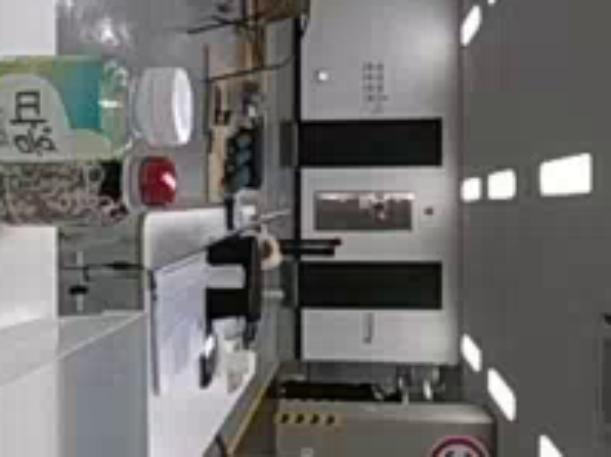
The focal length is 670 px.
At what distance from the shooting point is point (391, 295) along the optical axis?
8.019 meters

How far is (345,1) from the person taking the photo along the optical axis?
25.248 feet

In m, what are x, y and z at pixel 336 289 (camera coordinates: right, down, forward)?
(0.352, 0.715, 7.828)

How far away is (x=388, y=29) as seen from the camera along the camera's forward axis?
7846 millimetres

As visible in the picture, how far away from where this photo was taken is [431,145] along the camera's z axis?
308.73 inches

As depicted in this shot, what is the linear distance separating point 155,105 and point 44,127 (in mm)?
56

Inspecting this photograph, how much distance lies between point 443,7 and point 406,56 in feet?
2.553

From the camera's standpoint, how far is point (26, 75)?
1.023 feet

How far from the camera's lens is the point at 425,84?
7.999 m

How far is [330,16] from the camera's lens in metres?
7.667

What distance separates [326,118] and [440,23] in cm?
185.8

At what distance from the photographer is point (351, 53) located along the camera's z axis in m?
7.730

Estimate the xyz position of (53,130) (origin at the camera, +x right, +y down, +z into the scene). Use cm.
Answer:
(-12.2, -4.8, 31.7)

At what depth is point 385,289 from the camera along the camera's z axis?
7.994 m

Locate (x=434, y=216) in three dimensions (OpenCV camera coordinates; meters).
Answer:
(1.539, -0.152, 8.029)

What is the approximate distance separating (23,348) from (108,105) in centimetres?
20.1

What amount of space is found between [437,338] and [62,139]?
8219mm
